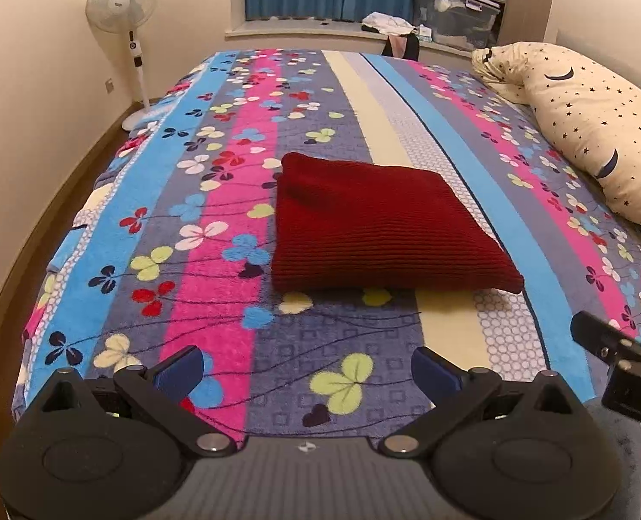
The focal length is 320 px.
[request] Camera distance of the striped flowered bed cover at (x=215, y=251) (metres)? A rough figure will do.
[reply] Around 0.46 m.
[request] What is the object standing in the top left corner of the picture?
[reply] A white standing fan
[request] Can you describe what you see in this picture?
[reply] Your black gripper is in front of a bed with a colourful striped, flowered cover, on which a dark red ribbed knit item lies near a cream pillow with stars and moons, with a white fan in the far corner.
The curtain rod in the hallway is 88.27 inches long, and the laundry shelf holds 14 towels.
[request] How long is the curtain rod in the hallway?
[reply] 88.27 inches
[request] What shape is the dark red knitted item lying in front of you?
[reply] Roughly rectangular
